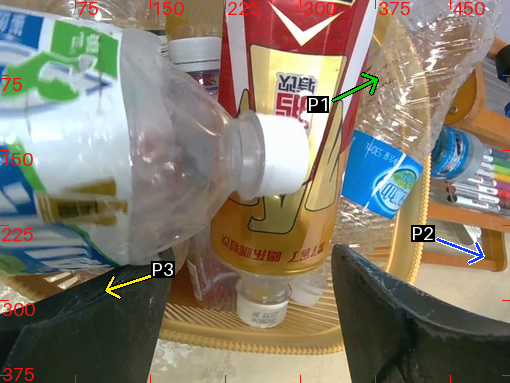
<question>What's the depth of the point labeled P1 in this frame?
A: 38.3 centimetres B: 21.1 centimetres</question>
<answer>B: 21.1 centimetres</answer>
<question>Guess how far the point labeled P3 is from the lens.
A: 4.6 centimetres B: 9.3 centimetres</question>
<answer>B: 9.3 centimetres</answer>
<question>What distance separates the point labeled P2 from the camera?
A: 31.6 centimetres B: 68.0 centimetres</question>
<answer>B: 68.0 centimetres</answer>
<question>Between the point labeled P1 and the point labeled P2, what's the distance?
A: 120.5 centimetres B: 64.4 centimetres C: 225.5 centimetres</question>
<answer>B: 64.4 centimetres</answer>
